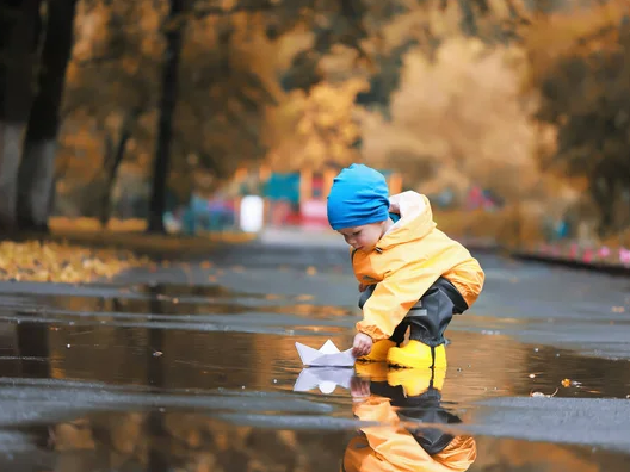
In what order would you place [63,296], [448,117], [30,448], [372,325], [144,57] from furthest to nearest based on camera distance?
[448,117]
[144,57]
[63,296]
[372,325]
[30,448]

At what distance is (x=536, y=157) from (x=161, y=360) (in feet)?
122

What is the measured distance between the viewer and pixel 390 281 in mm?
10291

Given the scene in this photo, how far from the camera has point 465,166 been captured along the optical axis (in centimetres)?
7127

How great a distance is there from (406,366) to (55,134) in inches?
922

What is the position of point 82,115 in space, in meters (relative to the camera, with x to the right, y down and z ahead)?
(-7.11, -3.71, 50.07)

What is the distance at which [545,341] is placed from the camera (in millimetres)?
13445

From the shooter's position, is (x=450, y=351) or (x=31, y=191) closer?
(x=450, y=351)

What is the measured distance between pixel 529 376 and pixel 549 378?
18 cm

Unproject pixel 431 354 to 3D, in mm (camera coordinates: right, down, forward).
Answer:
(748, 763, 10519)

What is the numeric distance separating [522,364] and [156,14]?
39.1m

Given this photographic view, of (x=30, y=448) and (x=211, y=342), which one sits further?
(x=211, y=342)

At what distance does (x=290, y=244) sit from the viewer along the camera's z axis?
5528cm

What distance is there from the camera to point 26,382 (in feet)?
28.6

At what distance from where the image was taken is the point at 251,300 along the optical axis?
18998 mm

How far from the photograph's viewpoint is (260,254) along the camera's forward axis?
135ft

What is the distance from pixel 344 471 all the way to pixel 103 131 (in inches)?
1955

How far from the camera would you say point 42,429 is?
22.8 feet

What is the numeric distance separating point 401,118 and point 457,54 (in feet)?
13.6

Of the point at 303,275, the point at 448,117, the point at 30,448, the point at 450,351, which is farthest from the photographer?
the point at 448,117

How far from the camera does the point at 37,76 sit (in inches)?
1192

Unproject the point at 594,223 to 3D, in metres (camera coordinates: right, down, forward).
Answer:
(8.26, -0.37, 48.31)

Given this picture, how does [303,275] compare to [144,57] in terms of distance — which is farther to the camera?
[144,57]
